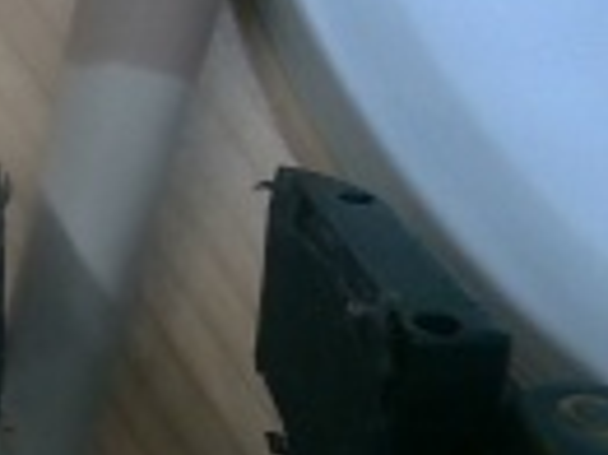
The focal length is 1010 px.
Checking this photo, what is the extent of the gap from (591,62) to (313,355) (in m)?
0.07

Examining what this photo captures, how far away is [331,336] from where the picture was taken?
8.4 cm

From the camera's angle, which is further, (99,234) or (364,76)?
(364,76)

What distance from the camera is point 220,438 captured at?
123 mm

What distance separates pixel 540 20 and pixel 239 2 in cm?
3.7

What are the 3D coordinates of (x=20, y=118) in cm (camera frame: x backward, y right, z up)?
(-12.5, -3.6, 1.4)

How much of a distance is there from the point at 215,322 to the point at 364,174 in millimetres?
26

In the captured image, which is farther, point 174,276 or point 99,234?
point 174,276

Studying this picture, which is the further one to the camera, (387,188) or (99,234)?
(387,188)

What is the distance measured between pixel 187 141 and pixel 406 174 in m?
0.03

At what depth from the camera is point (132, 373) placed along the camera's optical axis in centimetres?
12.2

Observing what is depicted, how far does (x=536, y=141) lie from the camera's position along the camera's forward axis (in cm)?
13.1

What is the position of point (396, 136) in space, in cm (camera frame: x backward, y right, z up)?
(-12.5, 1.0, 1.1)

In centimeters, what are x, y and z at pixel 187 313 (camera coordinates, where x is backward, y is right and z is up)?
(-12.5, -1.4, -1.1)

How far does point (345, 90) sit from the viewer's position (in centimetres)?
12.5

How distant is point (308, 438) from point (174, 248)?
0.04 meters

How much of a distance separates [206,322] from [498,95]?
45mm

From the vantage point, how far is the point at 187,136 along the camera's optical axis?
130 mm

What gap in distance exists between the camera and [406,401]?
7.6cm

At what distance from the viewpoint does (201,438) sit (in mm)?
122

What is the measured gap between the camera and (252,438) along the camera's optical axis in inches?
4.87
